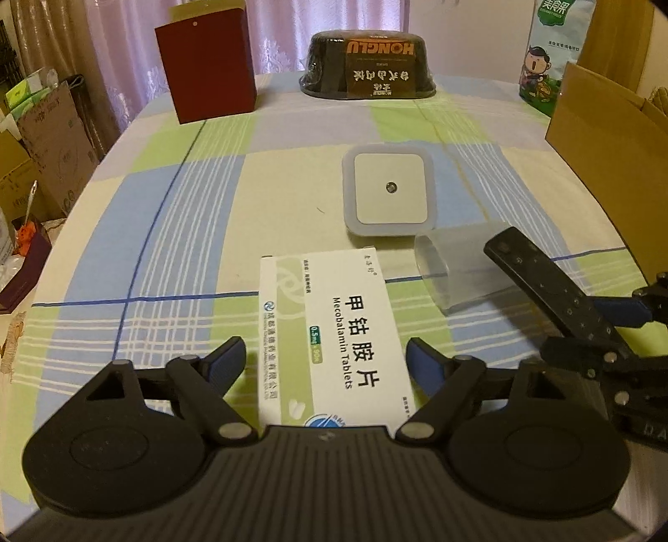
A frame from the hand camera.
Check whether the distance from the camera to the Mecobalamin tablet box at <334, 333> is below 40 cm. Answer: yes
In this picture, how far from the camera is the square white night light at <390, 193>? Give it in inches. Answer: around 7.9 in
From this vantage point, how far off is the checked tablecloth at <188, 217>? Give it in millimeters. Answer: around 243 mm
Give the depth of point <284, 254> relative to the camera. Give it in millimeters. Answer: around 216 mm
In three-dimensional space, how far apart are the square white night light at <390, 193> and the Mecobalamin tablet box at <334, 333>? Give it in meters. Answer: around 0.102 m
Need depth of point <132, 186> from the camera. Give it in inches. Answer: around 10.9 in
